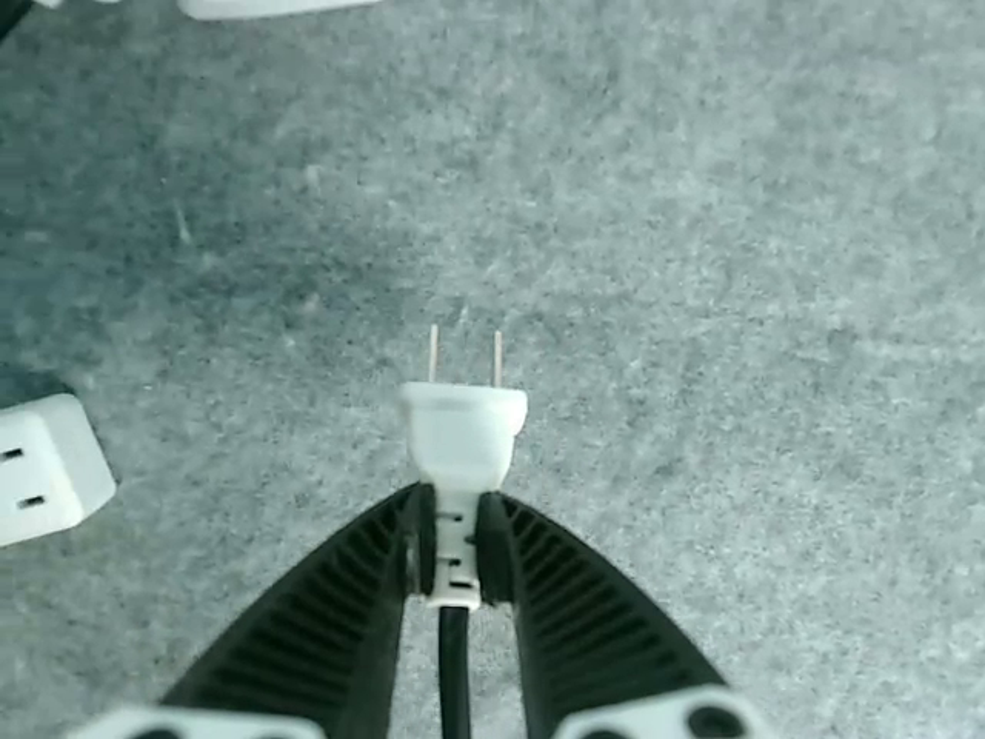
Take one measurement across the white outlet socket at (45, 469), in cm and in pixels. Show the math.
Physical size ≈ 3.1 cm
Edges: (28, 403), (62, 531)
Apparent size = √((62 − 28)² + (531 − 403)²) = 132 px
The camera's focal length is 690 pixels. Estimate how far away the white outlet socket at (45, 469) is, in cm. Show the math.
Distance from the camera = focal length × physical size / apparent size = 690 × 3.1 / 132 = 16.2 cm
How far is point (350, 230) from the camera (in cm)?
17.5
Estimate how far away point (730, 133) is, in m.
0.181
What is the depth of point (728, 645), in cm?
20.1
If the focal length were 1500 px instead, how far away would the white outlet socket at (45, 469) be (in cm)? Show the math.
Distance from the camera = focal length × physical size / apparent size = 1500 × 3.1 / 132 = 35.2 cm
